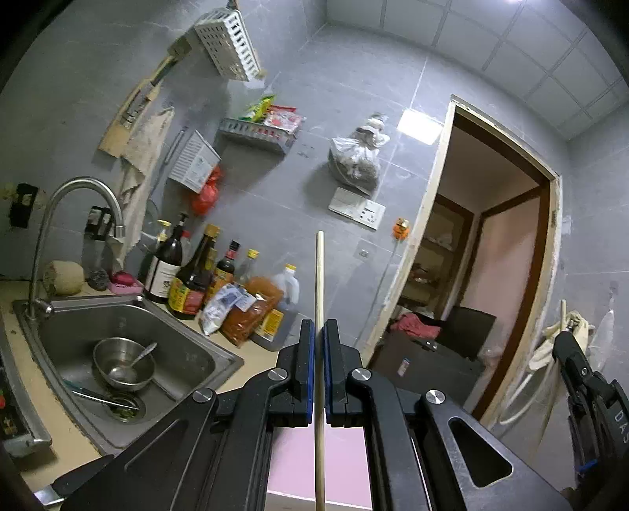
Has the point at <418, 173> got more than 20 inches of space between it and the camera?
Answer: Yep.
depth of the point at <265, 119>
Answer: It's about 0.712 metres away.
